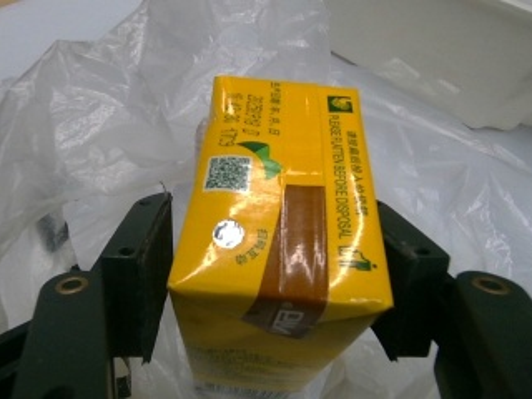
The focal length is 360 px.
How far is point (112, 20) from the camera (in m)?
0.322
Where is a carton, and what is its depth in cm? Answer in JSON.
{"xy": [280, 278], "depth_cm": 6.3}
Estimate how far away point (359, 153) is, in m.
0.078
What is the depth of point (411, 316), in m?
0.072
